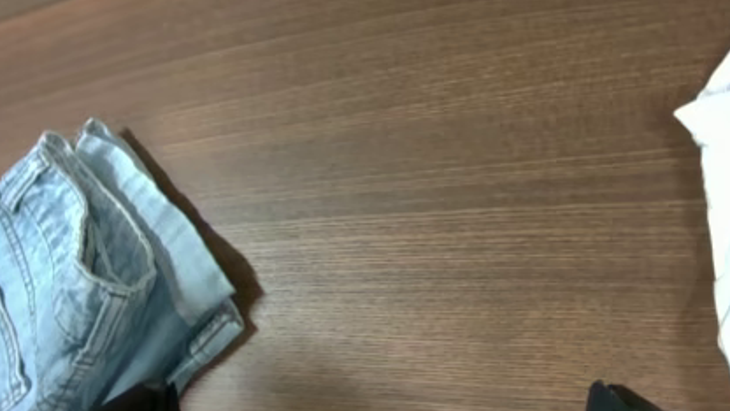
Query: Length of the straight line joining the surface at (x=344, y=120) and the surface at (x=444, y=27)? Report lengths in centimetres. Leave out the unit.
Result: 8.3
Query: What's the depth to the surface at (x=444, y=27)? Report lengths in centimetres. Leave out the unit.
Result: 34.2
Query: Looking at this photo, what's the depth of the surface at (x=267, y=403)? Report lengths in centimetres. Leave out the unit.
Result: 31.9
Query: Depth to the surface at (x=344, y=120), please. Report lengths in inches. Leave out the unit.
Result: 13.9
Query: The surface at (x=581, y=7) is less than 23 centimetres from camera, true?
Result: No.
